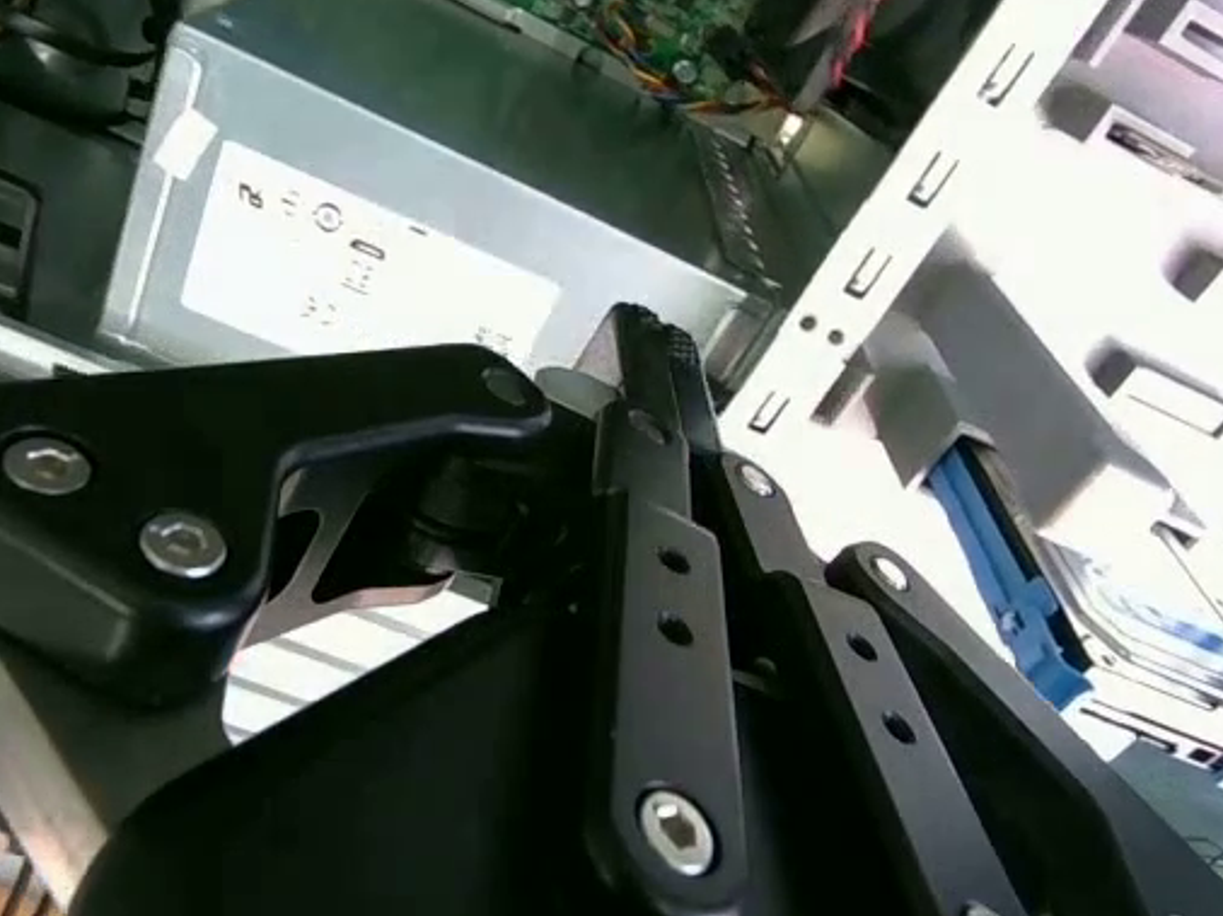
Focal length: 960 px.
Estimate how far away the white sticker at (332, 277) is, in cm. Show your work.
Physical size: about 7.8 cm
Endpoints: (201, 221), (525, 360)
Size in pixels = sqrt((525 - 201)^2 + (360 - 221)^2) = 353 px
Depth = focal length * physical size / size in pixels = 960 * 7.8 / 353 = 21.2 cm
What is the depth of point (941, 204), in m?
0.19
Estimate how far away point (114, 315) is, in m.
0.22
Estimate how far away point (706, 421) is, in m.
0.14
